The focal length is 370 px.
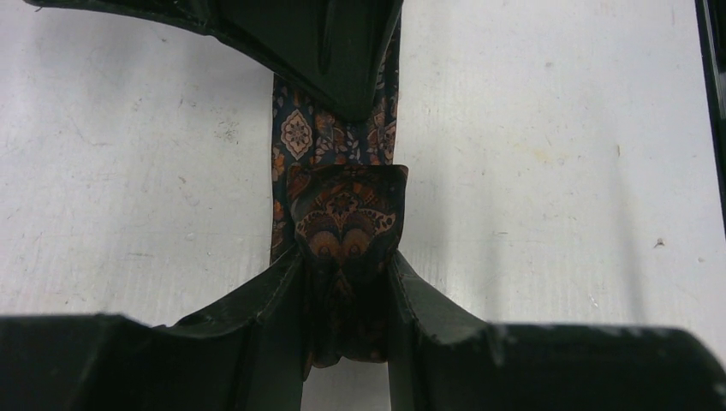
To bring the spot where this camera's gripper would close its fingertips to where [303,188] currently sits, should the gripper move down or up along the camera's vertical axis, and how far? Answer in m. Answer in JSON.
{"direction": "up", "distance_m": 0.024}

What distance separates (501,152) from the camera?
18.2 cm

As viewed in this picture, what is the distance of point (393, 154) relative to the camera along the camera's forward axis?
6.86 inches

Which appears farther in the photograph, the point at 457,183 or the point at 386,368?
the point at 457,183

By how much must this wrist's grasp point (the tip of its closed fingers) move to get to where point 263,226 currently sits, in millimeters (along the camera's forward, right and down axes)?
(13, -38, -10)

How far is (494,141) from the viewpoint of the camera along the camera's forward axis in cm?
18.3

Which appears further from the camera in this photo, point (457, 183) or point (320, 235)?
point (457, 183)

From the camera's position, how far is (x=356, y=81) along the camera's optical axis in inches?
5.79

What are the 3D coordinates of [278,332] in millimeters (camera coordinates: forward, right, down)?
(63, -14, 21)

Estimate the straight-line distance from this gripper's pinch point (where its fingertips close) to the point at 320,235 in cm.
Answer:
3.4

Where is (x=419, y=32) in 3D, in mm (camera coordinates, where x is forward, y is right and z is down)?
(192, 30, -92)

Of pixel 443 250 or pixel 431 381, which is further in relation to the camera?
pixel 443 250

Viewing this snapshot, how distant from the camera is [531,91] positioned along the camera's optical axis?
0.629 feet

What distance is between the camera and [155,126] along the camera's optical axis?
0.546ft

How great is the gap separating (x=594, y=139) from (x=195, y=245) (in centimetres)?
20.1

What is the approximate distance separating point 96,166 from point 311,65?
0.106 m

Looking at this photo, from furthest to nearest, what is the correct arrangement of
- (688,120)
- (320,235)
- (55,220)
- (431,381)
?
1. (688,120)
2. (55,220)
3. (320,235)
4. (431,381)

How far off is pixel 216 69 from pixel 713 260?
261 mm

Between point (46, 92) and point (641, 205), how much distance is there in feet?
0.946

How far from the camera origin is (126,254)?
154mm

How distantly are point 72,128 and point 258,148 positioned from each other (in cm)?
8.2

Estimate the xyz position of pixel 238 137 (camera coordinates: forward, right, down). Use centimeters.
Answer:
(16.9, -5.6, -3.3)

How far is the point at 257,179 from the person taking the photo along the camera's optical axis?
0.166 m

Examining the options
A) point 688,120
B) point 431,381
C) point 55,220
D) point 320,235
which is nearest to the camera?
point 431,381

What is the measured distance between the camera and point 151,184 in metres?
0.161

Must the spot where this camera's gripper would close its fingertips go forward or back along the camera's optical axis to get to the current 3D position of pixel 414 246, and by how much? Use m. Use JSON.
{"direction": "forward", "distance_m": 0.018}

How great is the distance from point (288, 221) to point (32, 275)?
10.5 cm
